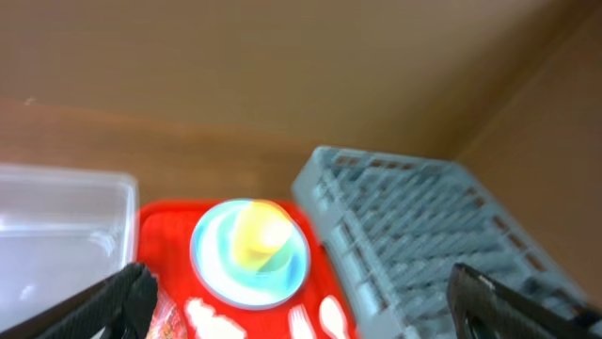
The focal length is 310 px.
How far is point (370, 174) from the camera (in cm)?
70.7
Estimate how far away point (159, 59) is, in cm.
55.2
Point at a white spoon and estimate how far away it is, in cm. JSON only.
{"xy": [333, 321], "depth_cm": 44.9}
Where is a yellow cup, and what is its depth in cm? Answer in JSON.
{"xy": [264, 226], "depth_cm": 42.2}
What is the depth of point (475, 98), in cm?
90.5
